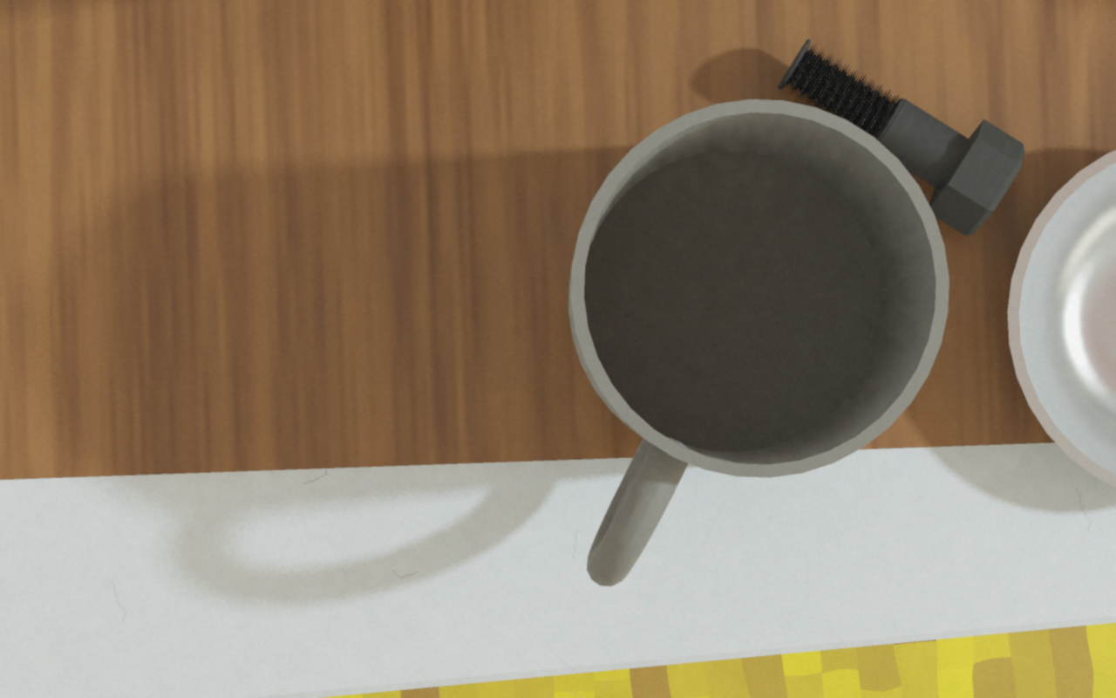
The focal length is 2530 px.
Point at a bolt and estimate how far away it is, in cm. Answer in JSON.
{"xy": [916, 140], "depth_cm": 66.1}
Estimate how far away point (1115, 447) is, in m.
0.668
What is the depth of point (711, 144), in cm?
65.2
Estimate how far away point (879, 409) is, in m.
0.592
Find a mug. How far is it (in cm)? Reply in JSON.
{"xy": [751, 302], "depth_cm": 67.7}
